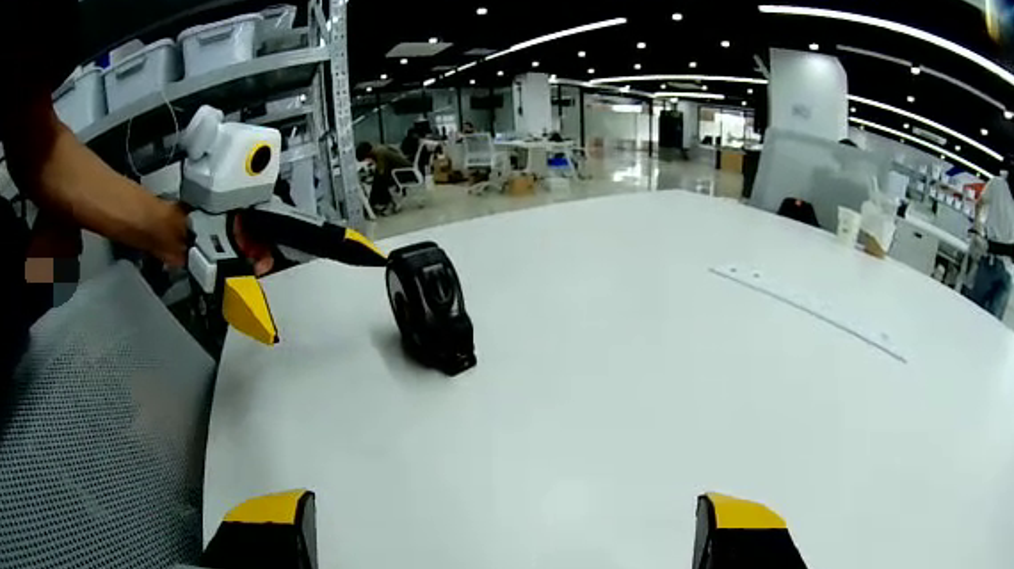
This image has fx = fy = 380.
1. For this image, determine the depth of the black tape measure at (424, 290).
27.4 centimetres or so.
